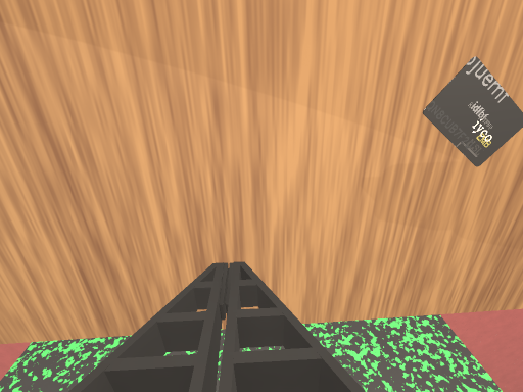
left/right + up/down from the tool axis to the card
Give it in inches. Round it. Say it as you would aloud.

right: eight inches, up: two inches

Distance, please: fingertips to the point at (412,167). Give it in inches. Round it. Say it as you would aloud.

eight inches

How far must the end effector travel sideways and vertically to aim directly at the point at (5,28)? Give it in inches. Round it. Say it as you would aloud.

left: six inches, up: four inches

The card — depth? Give it in inches. Round it. Say it as you would aloud.

nine inches

In this wrist-cam shot, is the point at (473,273) on the left or the right side of the fingers?

right

To aim straight at the point at (473,273), how far up or down in the gripper frame should the gripper travel? Give it in inches. Round it. Say it as you would aloud.

down: six inches

What's the z-distance of the point at (5,28) from the camera? Give it in inches. Round it. Say it as you would aloud.

seven inches

